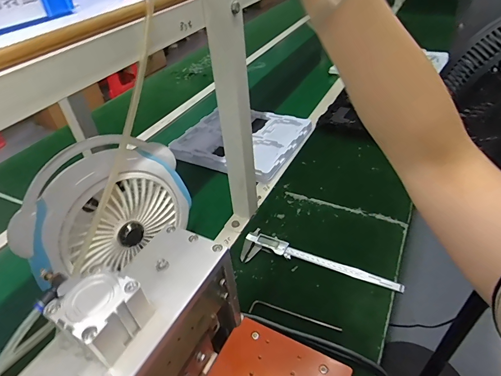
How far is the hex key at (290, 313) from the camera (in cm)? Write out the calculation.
Opposite edges: (249, 308), (342, 328)
Actual size ≈ 14.9 cm
Apparent size = sqrt((342 - 249)^2 + (328 - 308)^2) = 95 px
Focal length ≈ 330 px
Distance from the camera = focal length * actual size / apparent size = 330 * 14.9 / 95 = 51.8 cm
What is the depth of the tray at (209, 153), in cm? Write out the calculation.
Opposite edges: (169, 147), (312, 123)
Actual size ≈ 40.6 cm
Apparent size = sqrt((312 - 169)^2 + (147 - 123)^2) = 145 px
Distance from the camera = focal length * actual size / apparent size = 330 * 40.6 / 145 = 92.4 cm
